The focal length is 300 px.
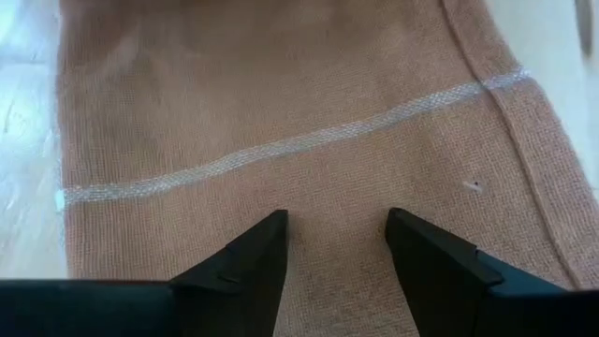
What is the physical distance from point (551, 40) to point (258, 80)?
0.127 m

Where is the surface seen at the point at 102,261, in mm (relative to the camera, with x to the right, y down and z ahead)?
(-77, 35, 115)

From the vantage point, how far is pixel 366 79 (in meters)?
0.132

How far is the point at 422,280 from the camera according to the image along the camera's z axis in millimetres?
79

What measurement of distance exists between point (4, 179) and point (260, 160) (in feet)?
0.377

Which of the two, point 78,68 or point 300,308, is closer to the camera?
point 300,308

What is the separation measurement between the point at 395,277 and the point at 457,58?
97 millimetres

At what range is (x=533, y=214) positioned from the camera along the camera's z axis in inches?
4.36

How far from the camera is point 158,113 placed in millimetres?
134

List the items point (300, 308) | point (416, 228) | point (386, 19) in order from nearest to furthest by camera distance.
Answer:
point (416, 228)
point (300, 308)
point (386, 19)

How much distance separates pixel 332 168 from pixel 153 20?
116mm

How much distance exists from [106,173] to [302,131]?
8.4 cm

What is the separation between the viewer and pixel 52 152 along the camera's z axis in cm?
13.4

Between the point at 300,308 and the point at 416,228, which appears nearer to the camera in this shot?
the point at 416,228

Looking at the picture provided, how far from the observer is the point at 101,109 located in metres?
0.135

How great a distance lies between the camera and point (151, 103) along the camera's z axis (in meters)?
0.136

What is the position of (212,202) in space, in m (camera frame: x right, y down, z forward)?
(-0.036, 0.013, 0.121)

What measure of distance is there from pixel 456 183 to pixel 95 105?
6.22 inches

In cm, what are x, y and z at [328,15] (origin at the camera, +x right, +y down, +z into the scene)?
(1.2, -7.3, 14.1)

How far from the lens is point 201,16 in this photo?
5.77 inches

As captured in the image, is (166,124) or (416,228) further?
(166,124)

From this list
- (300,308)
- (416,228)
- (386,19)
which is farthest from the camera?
(386,19)

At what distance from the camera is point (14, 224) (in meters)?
0.128
